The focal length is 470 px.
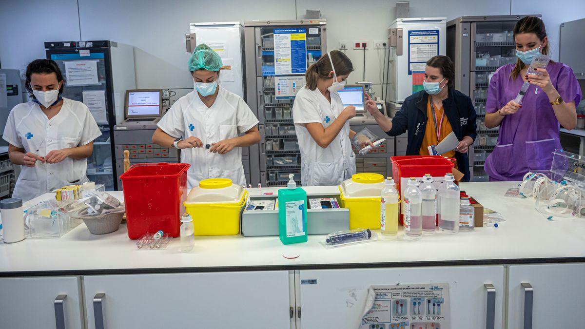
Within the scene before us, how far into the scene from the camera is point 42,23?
18.3 feet

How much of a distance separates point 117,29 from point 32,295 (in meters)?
4.49

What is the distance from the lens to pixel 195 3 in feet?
18.1

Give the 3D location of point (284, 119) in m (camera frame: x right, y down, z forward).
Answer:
(-0.09, -0.49, 5.16)

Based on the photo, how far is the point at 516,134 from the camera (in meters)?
2.94

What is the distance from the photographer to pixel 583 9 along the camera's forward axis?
5.58 metres

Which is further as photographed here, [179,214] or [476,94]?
[476,94]

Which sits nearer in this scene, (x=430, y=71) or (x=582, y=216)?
(x=582, y=216)

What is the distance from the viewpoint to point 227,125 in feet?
10.1

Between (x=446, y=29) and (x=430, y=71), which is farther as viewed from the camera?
(x=446, y=29)

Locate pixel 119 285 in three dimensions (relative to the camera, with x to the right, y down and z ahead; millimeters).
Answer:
(-656, 460, 1785)

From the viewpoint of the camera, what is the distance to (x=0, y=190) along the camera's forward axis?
4.91m

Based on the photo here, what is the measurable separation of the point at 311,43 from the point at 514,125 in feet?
8.80

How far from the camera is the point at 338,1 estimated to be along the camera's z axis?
5527 mm

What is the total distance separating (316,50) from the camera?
5.09 meters

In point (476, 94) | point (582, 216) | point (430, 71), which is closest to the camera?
point (582, 216)

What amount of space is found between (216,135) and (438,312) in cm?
180

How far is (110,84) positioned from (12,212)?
327cm

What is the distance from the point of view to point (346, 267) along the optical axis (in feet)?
5.86

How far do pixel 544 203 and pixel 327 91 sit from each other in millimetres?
1462

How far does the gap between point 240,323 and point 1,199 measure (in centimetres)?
433

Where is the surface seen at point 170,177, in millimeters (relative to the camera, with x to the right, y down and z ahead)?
(-525, 57, 2025)

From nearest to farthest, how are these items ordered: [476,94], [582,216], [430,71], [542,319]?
[542,319], [582,216], [430,71], [476,94]
